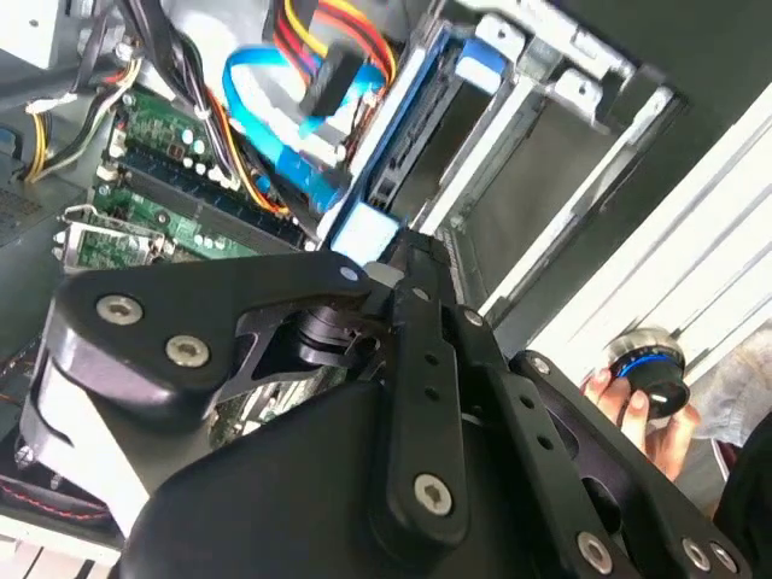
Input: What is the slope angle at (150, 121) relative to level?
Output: 3°
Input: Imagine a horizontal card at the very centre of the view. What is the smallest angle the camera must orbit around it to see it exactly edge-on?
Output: 58°
